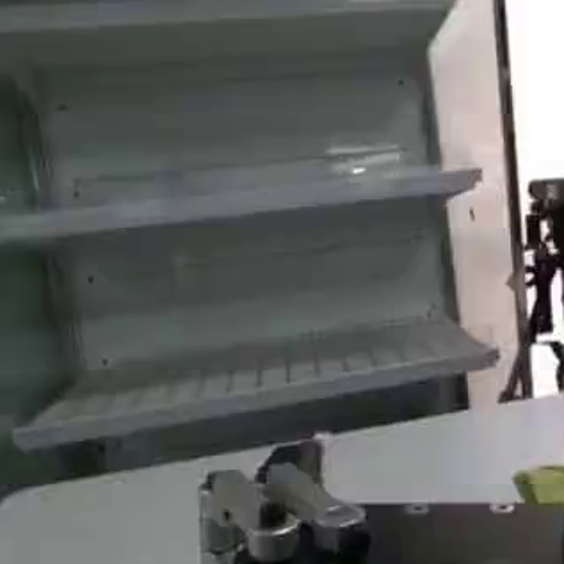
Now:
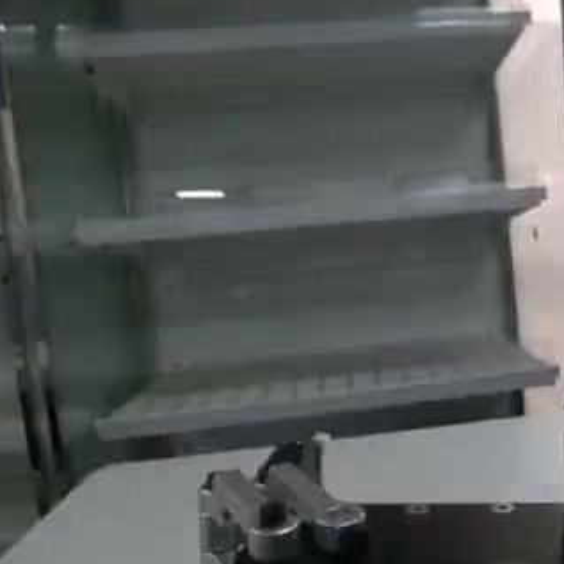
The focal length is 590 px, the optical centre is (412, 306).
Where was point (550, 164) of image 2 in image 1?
[485, 141]
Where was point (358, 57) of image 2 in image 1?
[282, 33]
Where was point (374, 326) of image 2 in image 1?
[312, 312]
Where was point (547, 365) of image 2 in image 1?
[487, 347]
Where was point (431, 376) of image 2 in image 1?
[371, 364]
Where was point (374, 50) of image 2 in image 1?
[299, 26]
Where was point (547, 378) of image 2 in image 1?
[488, 360]
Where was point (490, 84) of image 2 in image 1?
[423, 59]
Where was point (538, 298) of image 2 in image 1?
[477, 277]
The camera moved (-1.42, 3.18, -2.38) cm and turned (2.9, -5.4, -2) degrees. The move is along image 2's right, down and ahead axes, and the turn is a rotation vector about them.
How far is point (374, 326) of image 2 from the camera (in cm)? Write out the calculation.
In image 1: (312, 312)
Lens distortion: small
Corrected for the turn = (312, 312) rotated by (-2.9, 5.4, 2) degrees = (368, 339)
Parallax in y = 339 - 326 = 13 px
Pixels from centre = 339 - 306 = 33 px
Depth = (focal length * move down - pixels from centre * move ahead) / parallax = (590 * 3.18 - 33 * (-2.38)) / 13 = (1876.2 - (-78.54)) / 13 = 1954.74 / 13 = 150.4 cm
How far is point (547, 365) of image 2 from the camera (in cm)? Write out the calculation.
In image 1: (487, 347)
Lens distortion: small
Corrected for the turn = (487, 347) rotated by (-2.9, 5.4, 2) degrees = (543, 382)
Parallax in y = 382 - 365 = 17 px
Pixels from centre = 382 - 306 = 76 px
Depth = (focal length * move down - pixels from centre * move ahead) / parallax = (590 * 3.18 - 76 * (-2.38)) / 17 = (1876.2 - (-180.88)) / 17 = 2057.08 / 17 = 121.0 cm
